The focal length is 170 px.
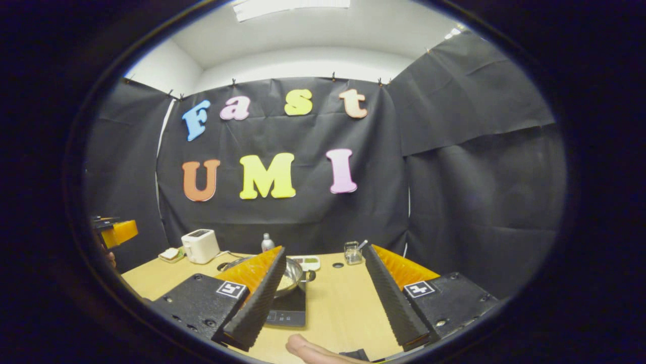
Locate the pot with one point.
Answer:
(291,277)

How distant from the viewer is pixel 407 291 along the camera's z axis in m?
0.06

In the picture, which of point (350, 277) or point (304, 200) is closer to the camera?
point (350, 277)

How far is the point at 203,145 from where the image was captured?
0.88m

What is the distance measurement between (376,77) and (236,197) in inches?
66.02

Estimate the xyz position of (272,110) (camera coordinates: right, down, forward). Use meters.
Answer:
(-0.387, -0.638, 1.034)

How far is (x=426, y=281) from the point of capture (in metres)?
0.07

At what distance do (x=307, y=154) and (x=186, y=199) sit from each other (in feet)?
3.13

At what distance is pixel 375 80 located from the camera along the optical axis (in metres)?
1.14

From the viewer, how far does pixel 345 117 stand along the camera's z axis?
1.06m

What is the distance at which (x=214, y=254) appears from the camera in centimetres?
68.1

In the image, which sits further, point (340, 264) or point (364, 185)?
point (364, 185)

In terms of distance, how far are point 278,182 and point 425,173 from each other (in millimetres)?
898

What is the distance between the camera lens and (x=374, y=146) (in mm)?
1036

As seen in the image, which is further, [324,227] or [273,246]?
[324,227]

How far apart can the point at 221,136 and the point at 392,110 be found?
1289 millimetres

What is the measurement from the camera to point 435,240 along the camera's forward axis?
700 mm

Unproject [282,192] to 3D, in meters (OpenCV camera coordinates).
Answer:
(-0.266, 0.041, 0.985)

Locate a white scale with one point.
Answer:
(309,262)
